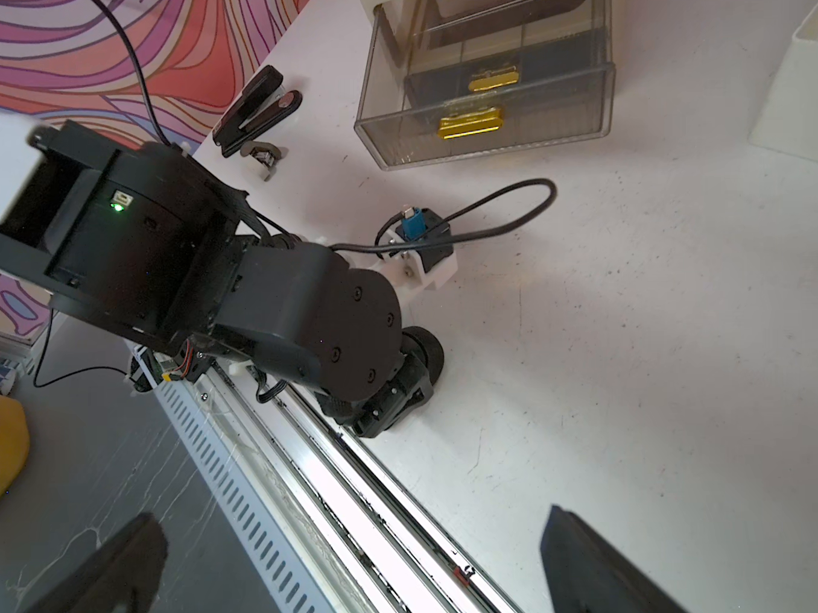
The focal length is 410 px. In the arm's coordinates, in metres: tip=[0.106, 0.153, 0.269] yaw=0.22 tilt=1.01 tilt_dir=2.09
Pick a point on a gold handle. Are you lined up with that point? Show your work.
Gold handle: pixel (484, 120)
Going straight down, the gripper lands at: (505, 533)
Error right in the picture ~ 0.039 m (measured in the arm's xy plane; from this camera angle, the point appears left of the landing spot)
Error up in the picture ~ 0.268 m
Picture right, in the arm's axes = (cos(yaw), sin(yaw)) = (cos(0.22), sin(0.22)) = (0.976, 0.218)
Picture up, in the arm's axes = (-sin(yaw), cos(yaw)) = (-0.218, 0.976)
Move = error right * picture right + error up * picture up = 0.039 * (0.976, 0.218) + 0.268 * (-0.218, 0.976) = (-0.020, 0.270) m
Goal = tip + move = (0.106, 0.153) + (-0.020, 0.270) = (0.086, 0.423) m
Length of the move = sqrt((-0.020)**2 + 0.270**2) = 0.271 m
Lined up (within 0.02 m)? 0.271 >= 0.02, so no
